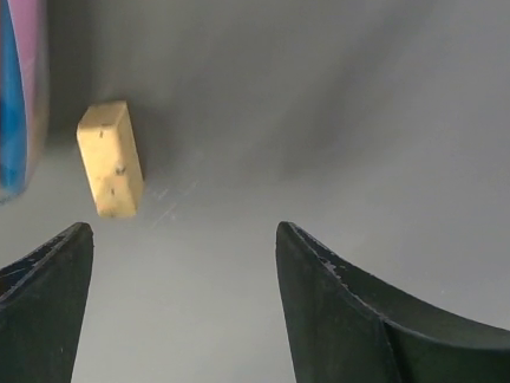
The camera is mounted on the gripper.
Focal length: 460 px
**How long is the tiny tan block near (x=104, y=131) from one end to the other? Say it as you would aloud.**
four centimetres

